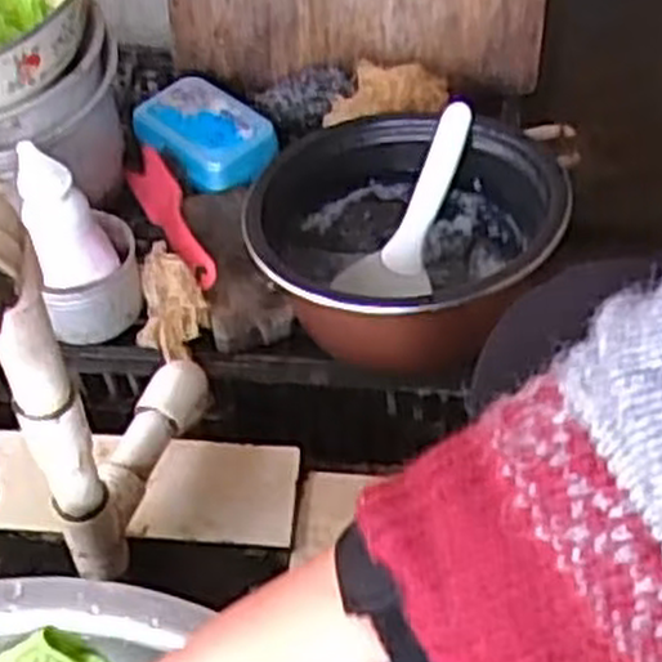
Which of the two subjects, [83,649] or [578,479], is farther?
[83,649]

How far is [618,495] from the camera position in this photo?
0.294 meters

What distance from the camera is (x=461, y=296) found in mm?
585

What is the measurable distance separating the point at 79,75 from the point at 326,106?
8.33 inches

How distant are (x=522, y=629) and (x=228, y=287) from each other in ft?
1.449

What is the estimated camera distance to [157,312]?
706mm

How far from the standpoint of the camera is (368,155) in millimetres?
736

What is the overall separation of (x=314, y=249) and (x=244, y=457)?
0.519ft

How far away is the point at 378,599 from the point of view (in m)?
0.315

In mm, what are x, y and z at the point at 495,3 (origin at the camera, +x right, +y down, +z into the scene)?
(134, -267, 842)

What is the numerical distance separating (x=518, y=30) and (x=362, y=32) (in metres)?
0.130

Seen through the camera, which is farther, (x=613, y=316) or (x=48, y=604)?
(x=48, y=604)

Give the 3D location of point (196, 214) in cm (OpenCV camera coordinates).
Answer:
(-10.1, -8.7, 76.8)

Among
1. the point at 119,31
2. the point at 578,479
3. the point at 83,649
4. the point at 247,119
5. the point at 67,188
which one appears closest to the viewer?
the point at 578,479

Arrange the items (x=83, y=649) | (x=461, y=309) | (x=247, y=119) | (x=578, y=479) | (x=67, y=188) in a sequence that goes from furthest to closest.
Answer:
(x=247, y=119) > (x=67, y=188) > (x=461, y=309) > (x=83, y=649) > (x=578, y=479)

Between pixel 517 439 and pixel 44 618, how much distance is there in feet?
0.819

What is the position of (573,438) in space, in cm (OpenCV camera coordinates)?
(7.2, 3.2, 30.3)

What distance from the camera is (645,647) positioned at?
0.303 m

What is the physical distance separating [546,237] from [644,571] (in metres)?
0.348

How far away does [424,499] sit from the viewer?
0.322 meters

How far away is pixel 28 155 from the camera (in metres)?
0.644

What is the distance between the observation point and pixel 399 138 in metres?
0.734

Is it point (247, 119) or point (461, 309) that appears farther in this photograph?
point (247, 119)
